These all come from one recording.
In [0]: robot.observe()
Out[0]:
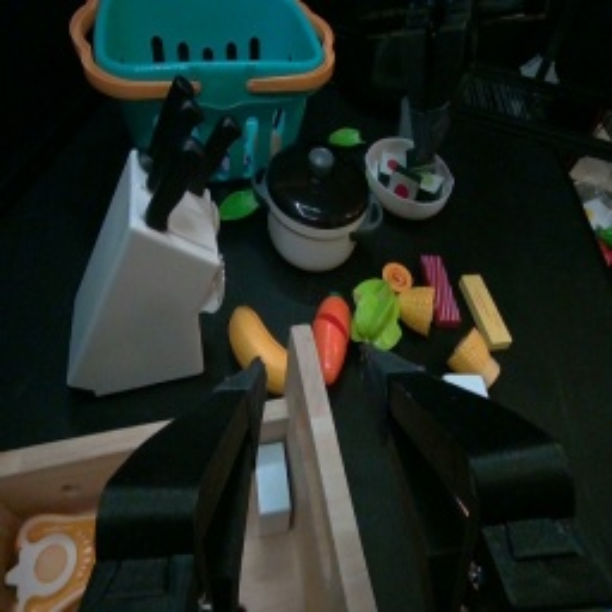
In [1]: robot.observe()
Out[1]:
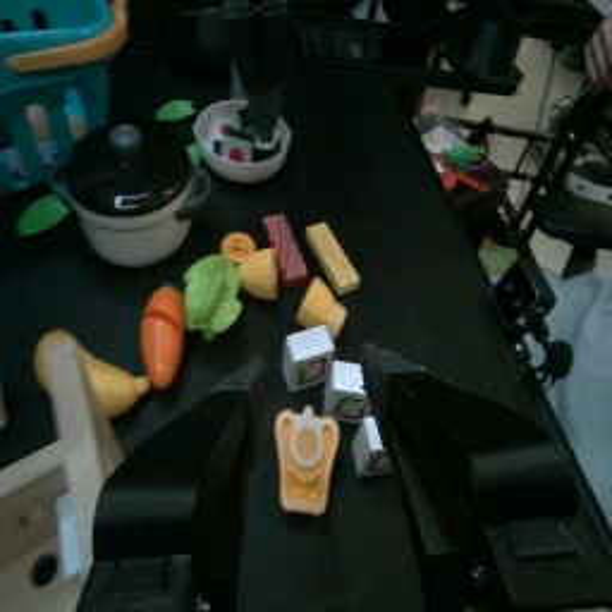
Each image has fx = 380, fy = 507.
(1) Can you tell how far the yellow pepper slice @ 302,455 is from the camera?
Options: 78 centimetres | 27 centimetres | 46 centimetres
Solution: 27 centimetres
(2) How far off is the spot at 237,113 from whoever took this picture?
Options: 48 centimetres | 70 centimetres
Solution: 48 centimetres
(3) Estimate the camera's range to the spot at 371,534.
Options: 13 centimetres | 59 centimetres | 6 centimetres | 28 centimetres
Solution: 28 centimetres
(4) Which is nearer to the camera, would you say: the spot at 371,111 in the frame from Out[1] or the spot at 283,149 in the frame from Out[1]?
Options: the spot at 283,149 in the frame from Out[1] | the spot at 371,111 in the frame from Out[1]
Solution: the spot at 283,149 in the frame from Out[1]
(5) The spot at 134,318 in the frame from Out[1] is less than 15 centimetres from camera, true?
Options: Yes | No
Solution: No
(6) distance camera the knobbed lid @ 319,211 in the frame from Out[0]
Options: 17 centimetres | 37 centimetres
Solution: 37 centimetres
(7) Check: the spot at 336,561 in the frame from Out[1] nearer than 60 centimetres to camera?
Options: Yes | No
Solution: Yes
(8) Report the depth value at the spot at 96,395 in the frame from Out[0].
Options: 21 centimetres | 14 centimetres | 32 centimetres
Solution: 32 centimetres
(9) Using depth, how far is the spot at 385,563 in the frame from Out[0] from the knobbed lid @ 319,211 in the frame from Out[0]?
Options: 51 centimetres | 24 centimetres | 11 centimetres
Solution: 24 centimetres
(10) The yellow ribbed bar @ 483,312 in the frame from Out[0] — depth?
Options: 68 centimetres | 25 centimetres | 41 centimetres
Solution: 41 centimetres
